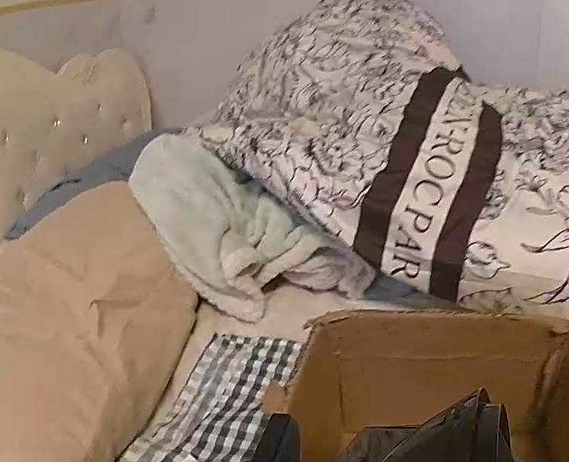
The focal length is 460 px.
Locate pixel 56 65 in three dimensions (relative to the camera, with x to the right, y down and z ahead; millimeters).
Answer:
(-727, -533, 1262)

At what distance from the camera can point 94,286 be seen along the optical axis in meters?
0.54

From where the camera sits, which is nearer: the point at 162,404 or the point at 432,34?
the point at 162,404

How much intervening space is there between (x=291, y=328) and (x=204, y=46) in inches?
44.61

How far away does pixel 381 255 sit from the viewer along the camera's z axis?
0.54 metres

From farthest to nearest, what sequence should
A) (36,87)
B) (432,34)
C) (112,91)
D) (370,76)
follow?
(112,91), (36,87), (432,34), (370,76)

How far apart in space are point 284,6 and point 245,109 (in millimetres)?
504

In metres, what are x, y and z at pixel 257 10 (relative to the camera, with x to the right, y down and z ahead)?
(-0.110, -0.675, 1.304)

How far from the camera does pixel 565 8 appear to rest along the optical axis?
945 mm

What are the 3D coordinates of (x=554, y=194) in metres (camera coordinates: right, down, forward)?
(0.316, -0.054, 0.484)

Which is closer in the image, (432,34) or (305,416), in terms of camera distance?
(305,416)

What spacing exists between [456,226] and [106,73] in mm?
1286

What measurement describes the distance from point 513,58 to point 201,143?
2.822ft

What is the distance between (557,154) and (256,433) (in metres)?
0.52

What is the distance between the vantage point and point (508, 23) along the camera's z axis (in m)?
1.03

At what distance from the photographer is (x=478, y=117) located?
0.56 m

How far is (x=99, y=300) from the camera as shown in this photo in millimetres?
518

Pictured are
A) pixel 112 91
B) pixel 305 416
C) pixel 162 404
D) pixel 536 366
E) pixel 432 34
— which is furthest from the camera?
pixel 112 91

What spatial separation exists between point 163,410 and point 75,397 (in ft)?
0.40

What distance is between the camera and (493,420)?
8.8cm

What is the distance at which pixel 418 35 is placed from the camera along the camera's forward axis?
76.5 cm

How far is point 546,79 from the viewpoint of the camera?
40.98 inches

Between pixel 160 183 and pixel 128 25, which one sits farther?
pixel 128 25
